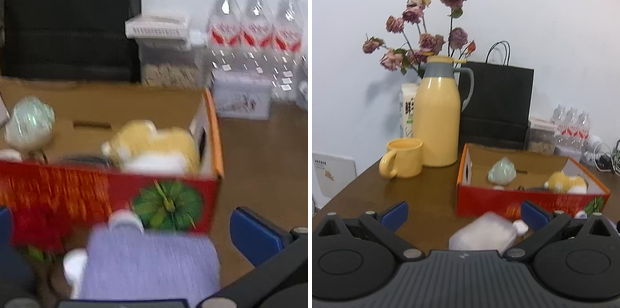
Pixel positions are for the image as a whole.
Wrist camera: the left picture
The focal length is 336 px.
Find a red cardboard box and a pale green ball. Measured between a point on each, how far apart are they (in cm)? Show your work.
Red cardboard box: pixel (77, 187), depth ≈ 27.5 cm
Pale green ball: pixel (31, 122), depth ≈ 40.9 cm
Difference in the image plane ≈ 9.4 cm
Depth difference = 40.9 − 27.5 = 13.4 cm
Total distance = √(difference in the image plane² + depth difference²) = √(9.4² + 13.4²) = 16.4 cm
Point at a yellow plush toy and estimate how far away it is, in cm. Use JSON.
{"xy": [153, 142], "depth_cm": 33.9}
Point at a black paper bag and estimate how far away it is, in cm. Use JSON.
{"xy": [71, 3], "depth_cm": 56.9}
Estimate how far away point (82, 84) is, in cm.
48.2
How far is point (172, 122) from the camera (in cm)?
48.0
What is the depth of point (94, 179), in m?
0.27
